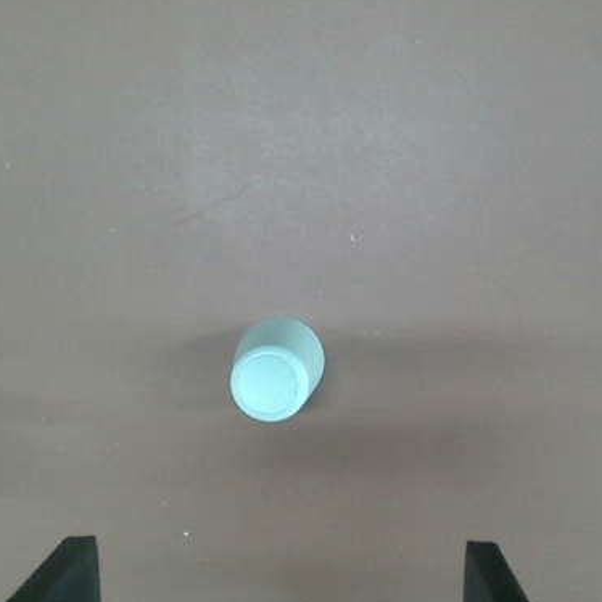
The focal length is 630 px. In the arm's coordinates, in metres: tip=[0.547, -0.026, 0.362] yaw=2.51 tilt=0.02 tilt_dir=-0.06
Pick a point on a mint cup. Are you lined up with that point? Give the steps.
Mint cup: at (276, 371)
Spot straight below the gripper: (320, 347)
Offset right in the picture ≈ -0.030 m
Offset up in the picture ≈ -0.006 m
Picture right, in the arm's axes = (cos(yaw), sin(yaw)) = (cos(2.51), sin(2.51)) = (-0.807, 0.590)
Picture up, in the arm's axes = (-sin(yaw), cos(yaw)) = (-0.590, -0.807)
Move = offset right * picture right + offset up * picture up = -0.030 * (-0.807, 0.590) + (-0.006) * (-0.590, -0.807) = (0.028, -0.013) m
Target = tip + move = (0.547, -0.026) + (0.028, -0.013) = (0.575, -0.039) m
Distance to move = sqrt(0.028^2 + (-0.013)^2) = 0.031 m
Lined up (within 0.02 m)? 0.031 >= 0.02, so no
